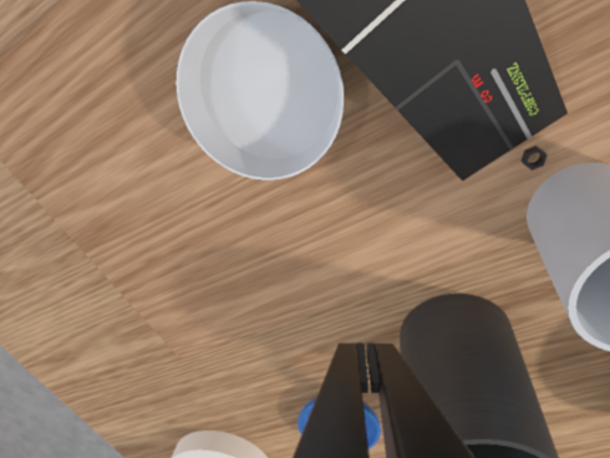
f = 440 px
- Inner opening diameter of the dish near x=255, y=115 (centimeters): 7.5
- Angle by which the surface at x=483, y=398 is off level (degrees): 90
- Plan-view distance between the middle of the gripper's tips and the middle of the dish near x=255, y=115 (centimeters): 7.3
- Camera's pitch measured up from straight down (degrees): 30
